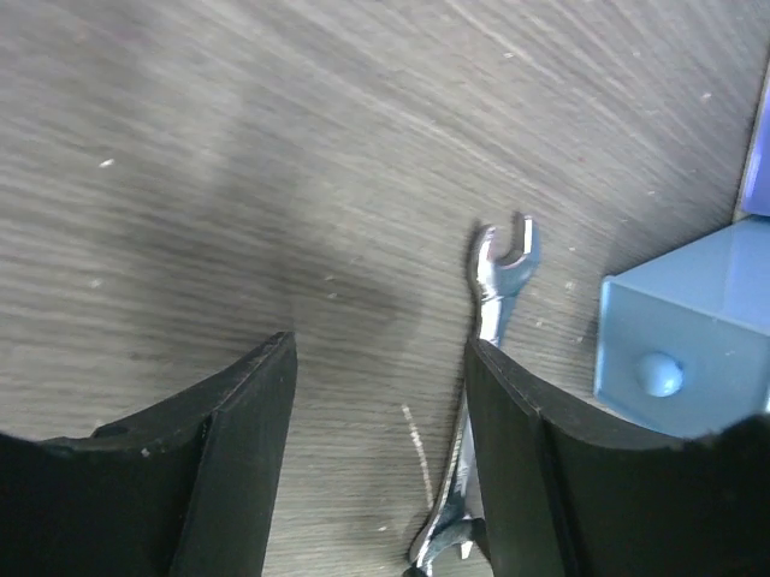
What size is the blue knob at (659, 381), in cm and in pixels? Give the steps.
Actual span: about 1.9 cm
Edge pixels: (659, 352), (659, 397)
Span in the image = 397 - 352 = 45 px
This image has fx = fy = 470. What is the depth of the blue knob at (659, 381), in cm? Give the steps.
Depth = focal length * actual span / span in the image = 470 * 1.9 / 45 = 19.8 cm
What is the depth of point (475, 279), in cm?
18.1
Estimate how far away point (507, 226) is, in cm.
18.4
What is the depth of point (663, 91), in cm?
20.6
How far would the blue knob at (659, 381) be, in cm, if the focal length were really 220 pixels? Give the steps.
Depth = focal length * actual span / span in the image = 220 * 1.9 / 45 = 9.3 cm
